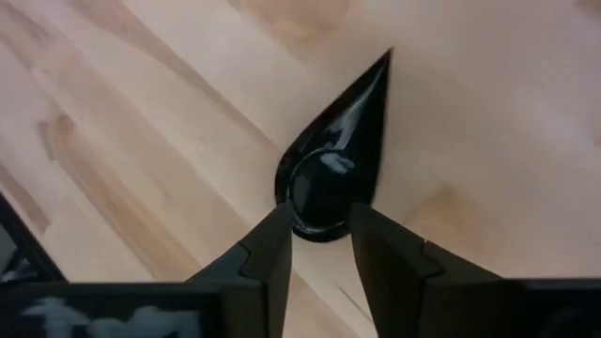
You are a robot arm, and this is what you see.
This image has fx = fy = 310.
[request] How far must the fingertips go to be at the teardrop plate @ column 331, row 169? In m, please. A rough figure will do.
[reply] 0.05 m
